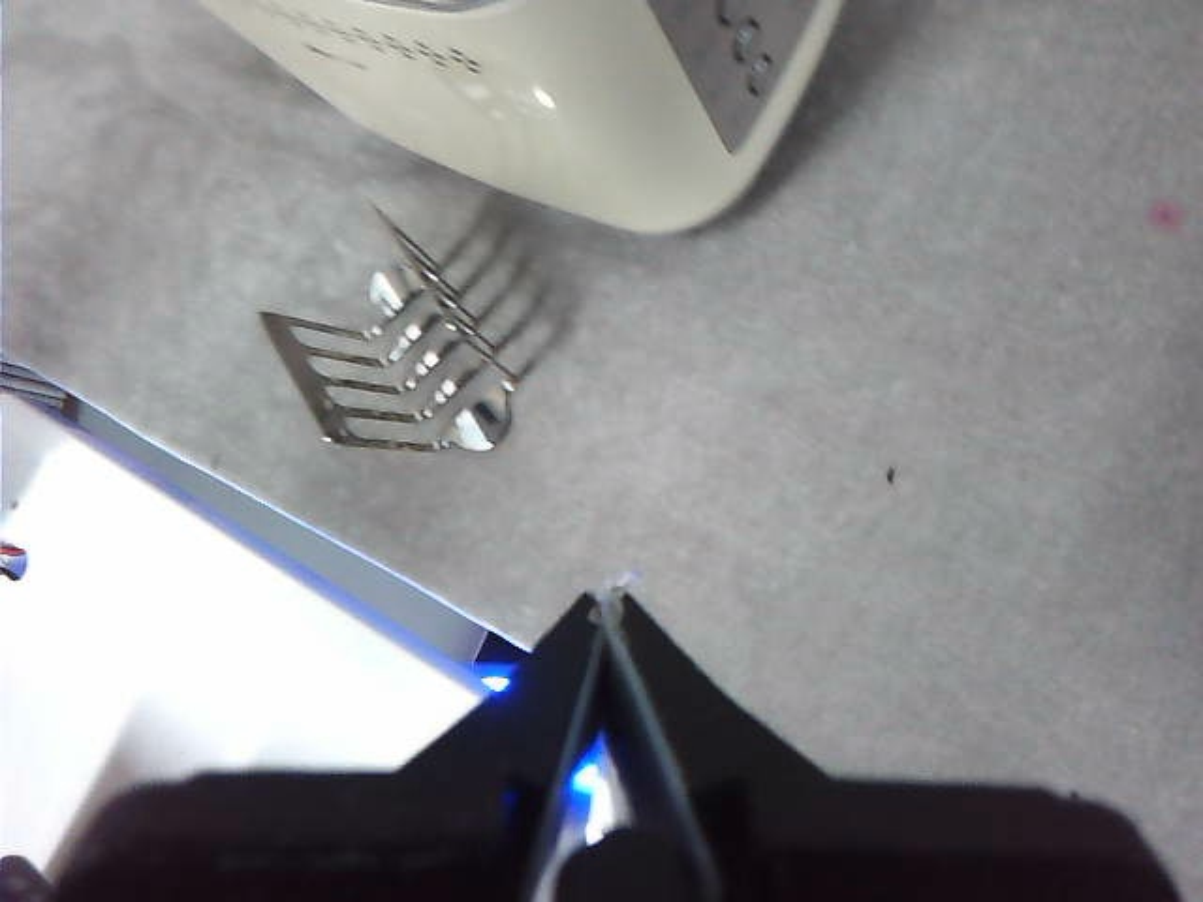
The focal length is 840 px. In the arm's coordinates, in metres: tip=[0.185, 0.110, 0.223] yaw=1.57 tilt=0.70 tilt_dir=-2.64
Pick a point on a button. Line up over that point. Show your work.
Button: pixel (745, 42)
Spot straight below the gripper: (818, 635)
Gap right in the image: about -0.002 m
Gap up in the image: about 0.194 m
Image right, in the arm's axes = (cos(yaw), sin(yaw)) = (cos(1.57), sin(1.57)) = (0.001, 1.000)
Image up, in the arm's axes = (-sin(yaw), cos(yaw)) = (-1.000, 0.001)
Move = gap right * image right + gap up * image up = -0.002 * (0.001, 1.000) + 0.194 * (-1.000, 0.001) = (-0.194, -0.002) m
Target = tip + move = (0.185, 0.110) + (-0.194, -0.002) = (-0.009, 0.108) m
Distance to move = sqrt((-0.194)^2 + (-0.002)^2) = 0.194 m
Lined up to begin with (within 0.02 m)? 0.194 >= 0.02, so no
